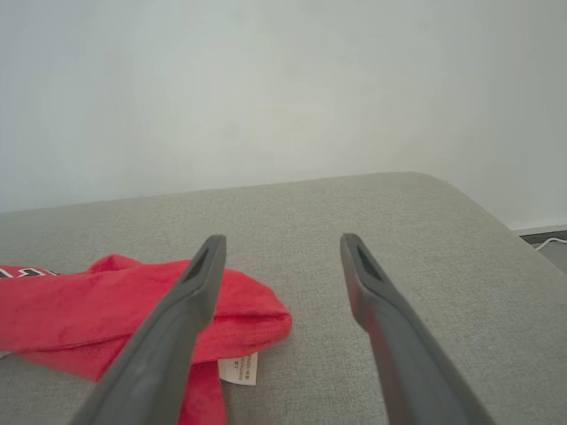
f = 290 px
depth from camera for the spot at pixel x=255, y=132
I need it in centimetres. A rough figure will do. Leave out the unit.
57
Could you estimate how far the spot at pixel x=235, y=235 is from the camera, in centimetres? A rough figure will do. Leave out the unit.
34
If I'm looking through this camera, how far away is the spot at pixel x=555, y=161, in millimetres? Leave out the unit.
636
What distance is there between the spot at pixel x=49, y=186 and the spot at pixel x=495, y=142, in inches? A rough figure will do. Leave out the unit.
37
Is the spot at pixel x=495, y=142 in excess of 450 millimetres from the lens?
Yep
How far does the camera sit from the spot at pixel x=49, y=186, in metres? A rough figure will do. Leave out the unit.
0.60
